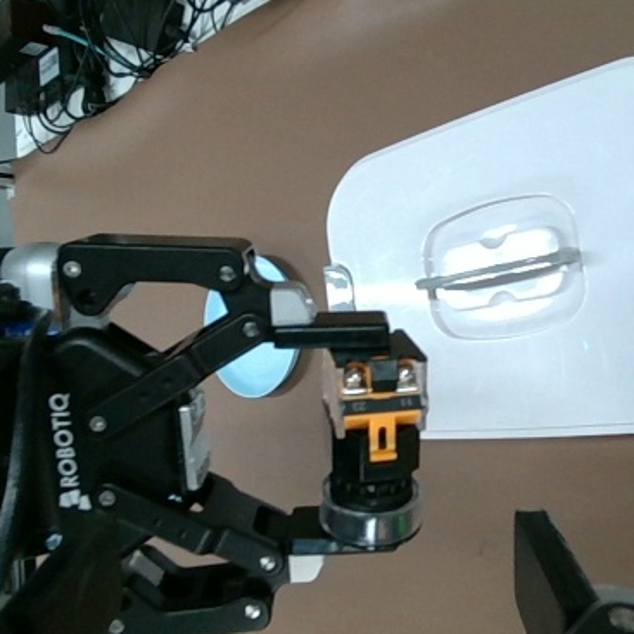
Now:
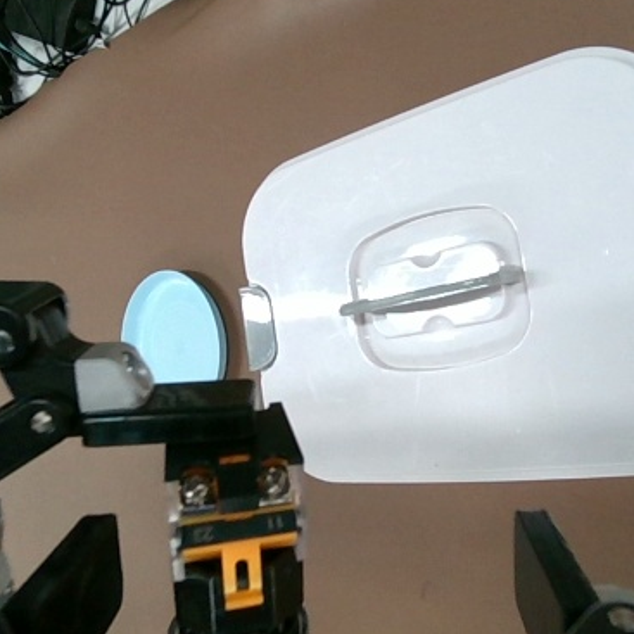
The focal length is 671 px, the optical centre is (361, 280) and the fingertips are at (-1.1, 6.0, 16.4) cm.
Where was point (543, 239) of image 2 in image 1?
[597, 224]
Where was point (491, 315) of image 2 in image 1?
[550, 290]
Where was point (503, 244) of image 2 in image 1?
[562, 228]
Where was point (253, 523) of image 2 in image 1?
[391, 402]
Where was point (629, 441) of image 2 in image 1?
out of view
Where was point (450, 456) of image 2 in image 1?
[509, 415]
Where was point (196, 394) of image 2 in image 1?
[348, 316]
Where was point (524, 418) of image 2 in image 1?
[576, 381]
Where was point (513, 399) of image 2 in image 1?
[567, 365]
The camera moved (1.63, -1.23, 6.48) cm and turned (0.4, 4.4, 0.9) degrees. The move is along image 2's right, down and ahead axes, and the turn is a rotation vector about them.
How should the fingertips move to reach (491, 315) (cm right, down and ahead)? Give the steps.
Match in image 1: (550, 290)
Lens distortion: small
Without the rotation = (550, 290) rotated by (-0.4, -4.4, -0.9) degrees = (496, 292)
Parallax in y = 292 - 315 = -23 px
Pixels from centre = 292 - 280 = 12 px
Depth = (focal length * move down - pixels from centre * move ahead) / parallax = (671 * (-1.23) - 12 * 6.48) / (-23) = (-825.33 - 77.76) / (-23) = -903.09 / (-23) = 39.3 cm
Right of the camera = (x - centre x) * depth / focal length = (491 - 361) * 39.3 / 671 = 7.6 cm
Down from the camera = (y - centre y) * depth / focal length = (315 - 280) * 39.3 / 671 = 2.0 cm
Offset = (right, down, depth) - fingertips = (7.6, 2.0, 39.3) - (-1.1, 6.0, 16.4) = (8.7, -4.0, 22.9) cm
Is that point where the fingertips would close? no
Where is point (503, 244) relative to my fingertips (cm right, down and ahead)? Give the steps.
Match in image 1: (562, 228)
Lens distortion: small
Without the rotation = (562, 228) rotated by (-0.4, -4.4, -0.9) degrees = (506, 231)
Parallax in y = 231 - 244 = -13 px
Pixels from centre = 231 - 280 = -49 px
Depth = (focal length * move down - pixels from centre * move ahead) / parallax = (671 * (-1.23) - (-49) * 6.48) / (-13) = (-825.33 - (-317.52)) / (-13) = -507.81 / (-13) = 39.1 cm
Right of the camera = (x - centre x) * depth / focal length = (503 - 361) * 39.1 / 671 = 8.3 cm
Down from the camera = (y - centre y) * depth / focal length = (244 - 280) * 39.1 / 671 = -2.1 cm
Offset = (right, down, depth) - fingertips = (8.3, -2.1, 39.1) - (-1.1, 6.0, 16.4) = (9.4, -8.1, 22.7) cm
Is that point where the fingertips would close? no
